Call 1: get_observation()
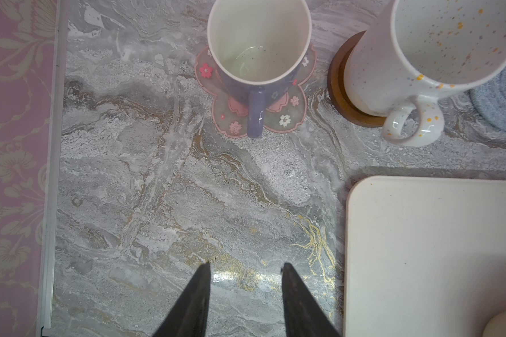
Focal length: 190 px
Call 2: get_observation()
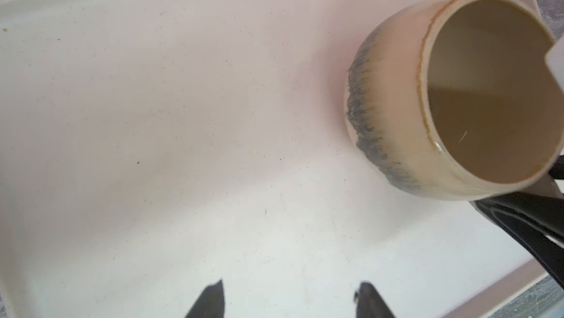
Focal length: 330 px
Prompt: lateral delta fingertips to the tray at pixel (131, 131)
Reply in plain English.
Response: 8.9cm left.

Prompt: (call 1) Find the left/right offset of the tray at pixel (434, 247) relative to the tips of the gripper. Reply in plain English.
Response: Something like 22.5cm right.

